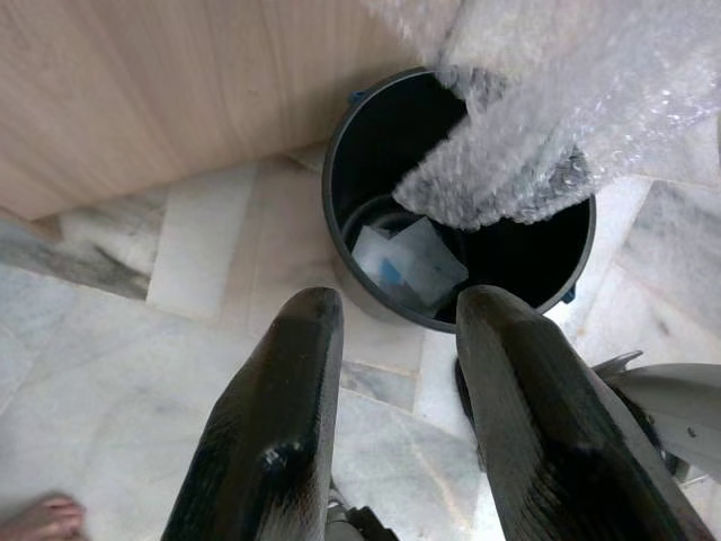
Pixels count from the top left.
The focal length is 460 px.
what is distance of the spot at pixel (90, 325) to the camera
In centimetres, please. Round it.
66 centimeters.
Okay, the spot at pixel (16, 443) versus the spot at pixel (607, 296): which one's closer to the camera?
The spot at pixel (16, 443).
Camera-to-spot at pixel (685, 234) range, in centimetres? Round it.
83 centimeters.
